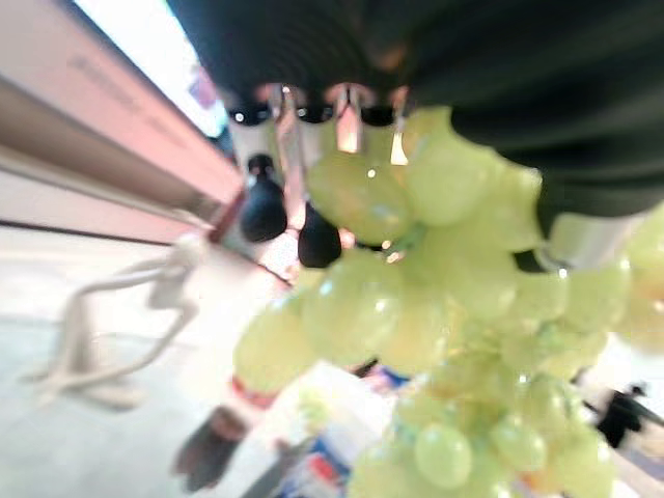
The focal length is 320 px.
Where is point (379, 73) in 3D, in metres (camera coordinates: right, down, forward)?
(0.008, -0.041, 0.070)

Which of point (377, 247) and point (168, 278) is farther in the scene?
point (168, 278)

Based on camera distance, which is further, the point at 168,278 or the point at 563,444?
the point at 168,278

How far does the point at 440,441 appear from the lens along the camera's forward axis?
0.11m

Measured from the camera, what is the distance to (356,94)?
86 millimetres

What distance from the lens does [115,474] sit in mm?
275

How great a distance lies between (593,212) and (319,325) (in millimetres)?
61

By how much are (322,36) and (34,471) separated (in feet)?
1.16

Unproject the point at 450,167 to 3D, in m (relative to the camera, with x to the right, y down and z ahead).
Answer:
(0.026, -0.023, 0.078)

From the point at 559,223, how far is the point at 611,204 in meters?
0.01

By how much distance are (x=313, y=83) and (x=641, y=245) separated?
3.97 inches

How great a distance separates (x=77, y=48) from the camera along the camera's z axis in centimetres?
107.0

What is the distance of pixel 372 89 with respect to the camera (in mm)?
78

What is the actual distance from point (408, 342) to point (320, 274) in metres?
0.03

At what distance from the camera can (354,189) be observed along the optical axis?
90 millimetres

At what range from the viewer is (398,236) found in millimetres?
95

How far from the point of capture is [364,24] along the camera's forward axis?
0.06 metres

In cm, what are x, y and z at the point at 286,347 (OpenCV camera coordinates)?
(-1.5, 2.3, 9.0)

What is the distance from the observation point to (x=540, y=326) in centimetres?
10.3

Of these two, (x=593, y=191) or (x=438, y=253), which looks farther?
(x=438, y=253)

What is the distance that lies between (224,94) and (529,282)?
3.81 inches

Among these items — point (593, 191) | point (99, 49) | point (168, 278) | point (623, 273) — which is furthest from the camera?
point (99, 49)

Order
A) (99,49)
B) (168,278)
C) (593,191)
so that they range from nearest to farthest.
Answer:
1. (593,191)
2. (168,278)
3. (99,49)
